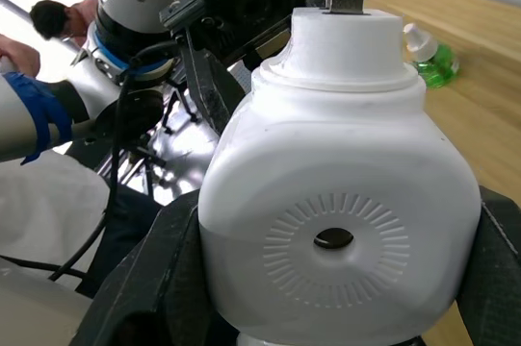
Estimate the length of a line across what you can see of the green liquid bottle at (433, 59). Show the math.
Real size ≈ 7.7 cm
Endpoints: (410, 24), (448, 82)
Size in pixels = √((448 − 410)² + (82 − 24)²) = 69 px
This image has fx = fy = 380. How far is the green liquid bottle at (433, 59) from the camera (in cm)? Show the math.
Distance = focal length × real size / size in pixels = 380 × 7.7 / 69 = 42.4 cm
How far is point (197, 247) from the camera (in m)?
0.079
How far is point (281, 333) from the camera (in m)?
0.086
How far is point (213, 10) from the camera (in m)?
0.153
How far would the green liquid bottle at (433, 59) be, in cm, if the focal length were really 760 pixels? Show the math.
Distance = focal length × real size / size in pixels = 760 × 7.7 / 69 = 84.8 cm
